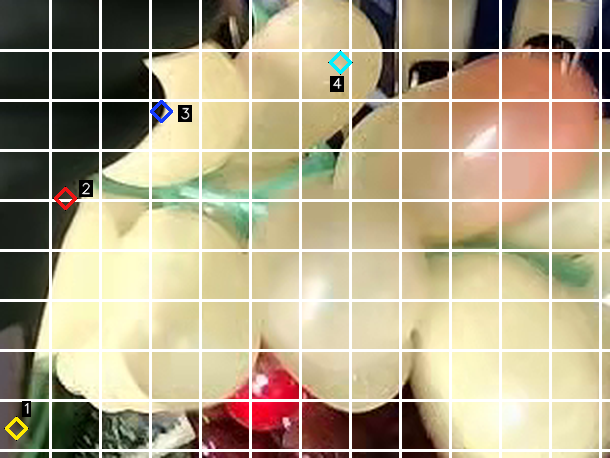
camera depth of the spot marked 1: 0.079 m
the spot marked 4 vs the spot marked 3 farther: the spot marked 4
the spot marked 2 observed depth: 0.065 m
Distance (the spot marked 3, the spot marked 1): 0.041 m
